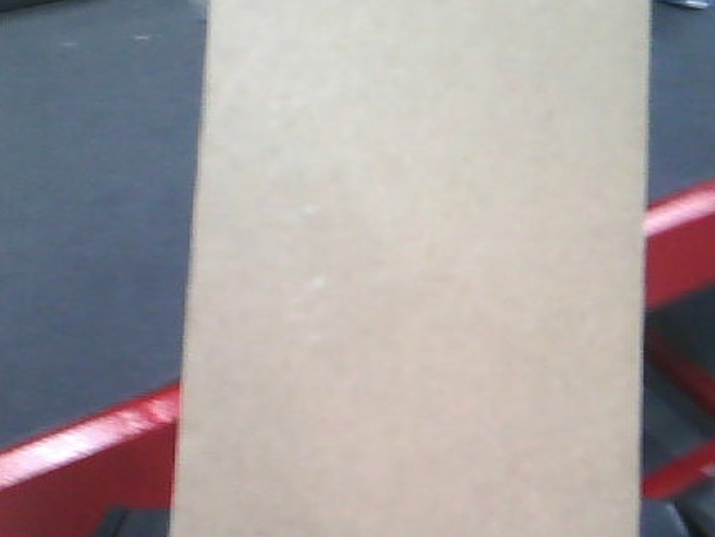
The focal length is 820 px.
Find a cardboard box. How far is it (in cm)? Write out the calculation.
Position in the image: (404, 346)
Opposite edges: (185, 357), (640, 367)
Size in the image = sqrt((640 - 185)^2 + (367 - 357)^2) = 455 px
Actual size: about 4.7 cm
Distance from the camera = focal length * actual size / size in the image = 820 * 4.7 / 455 = 8.5 cm
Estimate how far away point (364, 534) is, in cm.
8.1
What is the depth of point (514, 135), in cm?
8.6
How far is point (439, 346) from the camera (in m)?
0.084
